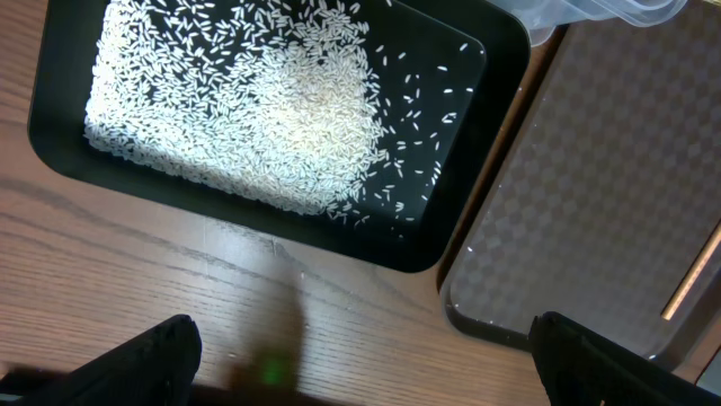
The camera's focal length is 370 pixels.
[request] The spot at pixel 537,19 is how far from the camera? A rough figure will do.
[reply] About 262 mm
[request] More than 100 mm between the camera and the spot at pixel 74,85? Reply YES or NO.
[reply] YES
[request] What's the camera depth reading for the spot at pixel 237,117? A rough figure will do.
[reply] About 256 mm
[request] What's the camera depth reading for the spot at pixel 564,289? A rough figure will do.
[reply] About 348 mm
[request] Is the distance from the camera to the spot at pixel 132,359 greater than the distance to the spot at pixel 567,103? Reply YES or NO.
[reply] NO
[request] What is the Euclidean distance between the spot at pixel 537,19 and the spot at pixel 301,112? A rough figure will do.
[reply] About 184 mm
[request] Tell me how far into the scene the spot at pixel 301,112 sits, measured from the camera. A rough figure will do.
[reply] About 262 mm
